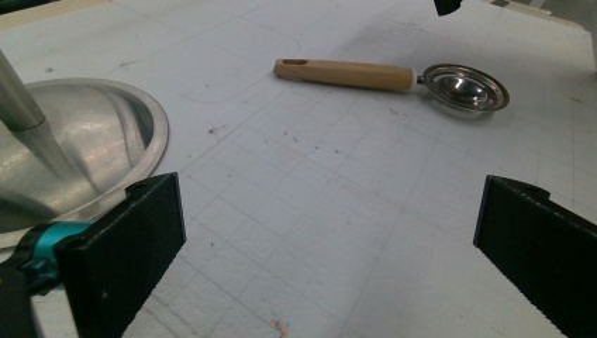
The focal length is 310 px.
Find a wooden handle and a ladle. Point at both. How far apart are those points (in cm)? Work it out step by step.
Wooden handle: pixel (355, 73), depth ≈ 26.8 cm
Ladle: pixel (465, 88), depth ≈ 28.4 cm
Offset across the image ≈ 10.6 cm
Depth offset = 28.4 − 26.8 = 1.6 cm
Straight-line distance = √(offset across the image² + depth offset²) = √(10.6² + 1.6²) = 10.7 cm
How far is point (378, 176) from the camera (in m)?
0.207
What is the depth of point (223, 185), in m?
0.187
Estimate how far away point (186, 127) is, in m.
0.220
